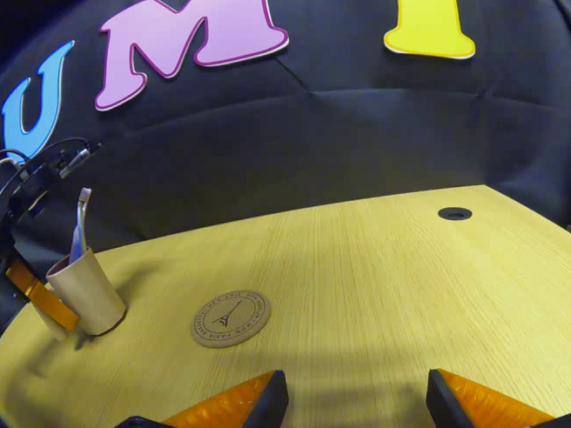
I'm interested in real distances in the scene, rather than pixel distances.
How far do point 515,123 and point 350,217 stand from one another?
0.40 meters

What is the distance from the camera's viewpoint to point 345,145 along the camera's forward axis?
468 millimetres

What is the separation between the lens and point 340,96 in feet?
1.38

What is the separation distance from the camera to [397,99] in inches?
16.22

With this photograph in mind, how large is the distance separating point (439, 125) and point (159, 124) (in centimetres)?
49.6

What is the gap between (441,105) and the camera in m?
0.40

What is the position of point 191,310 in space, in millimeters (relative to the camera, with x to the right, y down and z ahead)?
(-118, 124, 304)

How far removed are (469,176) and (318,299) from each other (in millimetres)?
429

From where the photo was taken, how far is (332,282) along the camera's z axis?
0.967 feet

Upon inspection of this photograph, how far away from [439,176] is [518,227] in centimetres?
21.9

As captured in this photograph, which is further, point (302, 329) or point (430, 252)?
point (430, 252)

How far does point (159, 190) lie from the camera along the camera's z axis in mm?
534

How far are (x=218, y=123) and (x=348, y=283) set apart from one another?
36.4 cm

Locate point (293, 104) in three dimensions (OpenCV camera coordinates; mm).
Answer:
(4, -206, 434)

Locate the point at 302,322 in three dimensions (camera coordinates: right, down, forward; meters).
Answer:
(0.013, 0.113, 0.240)

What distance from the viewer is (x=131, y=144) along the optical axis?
0.47 metres

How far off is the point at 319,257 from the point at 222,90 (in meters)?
0.34

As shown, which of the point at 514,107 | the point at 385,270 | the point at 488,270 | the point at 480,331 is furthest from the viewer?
the point at 514,107

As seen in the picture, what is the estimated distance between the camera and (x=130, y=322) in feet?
1.01

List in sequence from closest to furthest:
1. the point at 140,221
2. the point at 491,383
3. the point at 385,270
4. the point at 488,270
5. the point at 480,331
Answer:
the point at 491,383
the point at 480,331
the point at 488,270
the point at 385,270
the point at 140,221

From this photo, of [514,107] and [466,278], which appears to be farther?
[514,107]

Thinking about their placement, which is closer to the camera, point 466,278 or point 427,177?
point 466,278

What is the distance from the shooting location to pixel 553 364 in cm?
9.5
